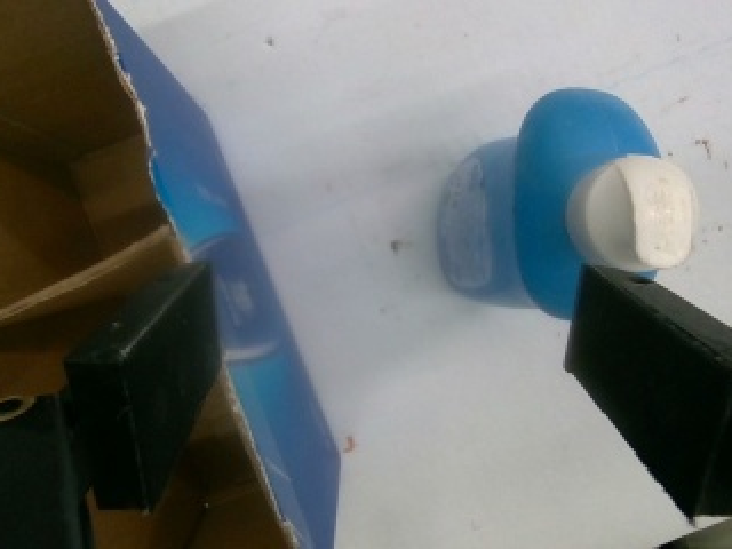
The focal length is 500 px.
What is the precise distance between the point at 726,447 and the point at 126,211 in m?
0.325

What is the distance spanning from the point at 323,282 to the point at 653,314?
0.255m

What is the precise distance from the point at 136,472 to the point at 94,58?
0.690 ft

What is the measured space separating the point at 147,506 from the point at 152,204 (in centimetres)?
27.5

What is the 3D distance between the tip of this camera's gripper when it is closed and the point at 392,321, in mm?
217

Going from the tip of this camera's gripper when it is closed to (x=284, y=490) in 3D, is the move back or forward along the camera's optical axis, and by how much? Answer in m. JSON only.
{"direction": "forward", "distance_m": 0.064}

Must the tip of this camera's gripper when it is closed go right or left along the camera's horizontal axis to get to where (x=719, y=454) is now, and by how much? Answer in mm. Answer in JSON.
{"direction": "right", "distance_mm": 44}

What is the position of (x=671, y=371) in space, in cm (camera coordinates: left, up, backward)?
(-4.7, -1.5, -7.8)

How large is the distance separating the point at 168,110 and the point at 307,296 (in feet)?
0.500

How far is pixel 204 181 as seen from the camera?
22.9cm

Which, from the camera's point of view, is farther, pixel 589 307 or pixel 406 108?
pixel 406 108

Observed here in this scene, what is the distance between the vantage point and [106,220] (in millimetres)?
314

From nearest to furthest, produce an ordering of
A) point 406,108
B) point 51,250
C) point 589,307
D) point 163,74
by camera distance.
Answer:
point 589,307
point 163,74
point 51,250
point 406,108

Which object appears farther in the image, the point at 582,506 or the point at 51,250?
the point at 582,506

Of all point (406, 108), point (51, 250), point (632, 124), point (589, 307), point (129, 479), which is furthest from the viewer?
point (406, 108)

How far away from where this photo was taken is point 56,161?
29.5 cm

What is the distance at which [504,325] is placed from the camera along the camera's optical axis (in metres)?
0.331

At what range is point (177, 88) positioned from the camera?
0.247 metres

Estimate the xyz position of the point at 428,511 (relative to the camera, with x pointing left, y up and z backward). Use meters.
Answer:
(-0.042, -0.160, -0.336)

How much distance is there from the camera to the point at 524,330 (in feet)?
1.091

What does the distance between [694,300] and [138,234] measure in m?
0.368

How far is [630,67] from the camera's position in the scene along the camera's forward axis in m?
0.328

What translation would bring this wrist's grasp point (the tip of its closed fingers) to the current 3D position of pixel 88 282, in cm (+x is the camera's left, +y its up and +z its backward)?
(9.9, 0.5, -5.0)

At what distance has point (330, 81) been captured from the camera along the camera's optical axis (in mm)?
321

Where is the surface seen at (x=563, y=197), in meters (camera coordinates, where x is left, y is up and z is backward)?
(-0.061, 0.024, -0.156)

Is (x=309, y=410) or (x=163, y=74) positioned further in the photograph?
(x=309, y=410)

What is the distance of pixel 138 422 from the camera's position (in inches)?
2.78
